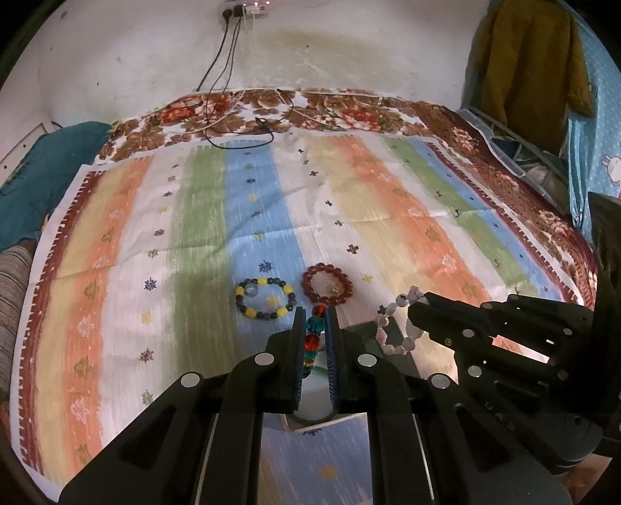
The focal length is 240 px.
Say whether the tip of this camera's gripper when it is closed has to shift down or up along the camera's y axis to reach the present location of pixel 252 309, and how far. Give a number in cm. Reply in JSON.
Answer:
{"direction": "down", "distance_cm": 3.3}

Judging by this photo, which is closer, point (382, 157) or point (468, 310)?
point (468, 310)

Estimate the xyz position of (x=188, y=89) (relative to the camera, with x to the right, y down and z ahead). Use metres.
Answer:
(-0.480, -0.633, 0.644)

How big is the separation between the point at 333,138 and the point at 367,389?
2.342ft

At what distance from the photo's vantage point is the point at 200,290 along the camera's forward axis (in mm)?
307

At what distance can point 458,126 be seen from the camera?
867mm

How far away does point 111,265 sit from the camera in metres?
0.300

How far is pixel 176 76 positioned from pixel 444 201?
0.998 m

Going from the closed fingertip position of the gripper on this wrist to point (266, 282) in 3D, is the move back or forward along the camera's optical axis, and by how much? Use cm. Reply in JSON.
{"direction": "forward", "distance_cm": 20.0}

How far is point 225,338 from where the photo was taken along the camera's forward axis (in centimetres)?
26.8

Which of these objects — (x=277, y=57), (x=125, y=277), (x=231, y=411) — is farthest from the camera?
(x=277, y=57)

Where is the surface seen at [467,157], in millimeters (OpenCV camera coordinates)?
(647, -420, 797)

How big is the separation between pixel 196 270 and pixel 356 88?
97.4cm

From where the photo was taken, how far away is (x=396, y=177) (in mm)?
566

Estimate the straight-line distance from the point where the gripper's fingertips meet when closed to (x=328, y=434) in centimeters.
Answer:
17.7

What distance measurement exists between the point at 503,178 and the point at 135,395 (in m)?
1.231

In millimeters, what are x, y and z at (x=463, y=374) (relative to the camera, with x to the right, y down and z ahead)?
(66, 52, 81)

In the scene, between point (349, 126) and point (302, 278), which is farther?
point (349, 126)

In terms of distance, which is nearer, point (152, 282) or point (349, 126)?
point (152, 282)

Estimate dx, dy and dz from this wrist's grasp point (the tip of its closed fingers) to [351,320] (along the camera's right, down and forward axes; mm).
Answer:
(49, 50, 177)

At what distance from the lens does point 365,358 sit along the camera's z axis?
3.07 inches

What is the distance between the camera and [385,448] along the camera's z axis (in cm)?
4.1

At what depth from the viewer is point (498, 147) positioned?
2.700 feet

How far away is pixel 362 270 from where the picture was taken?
36.0 centimetres

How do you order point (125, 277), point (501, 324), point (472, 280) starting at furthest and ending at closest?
point (472, 280)
point (125, 277)
point (501, 324)

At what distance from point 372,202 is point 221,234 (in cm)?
29.8

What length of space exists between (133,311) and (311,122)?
2.403 ft
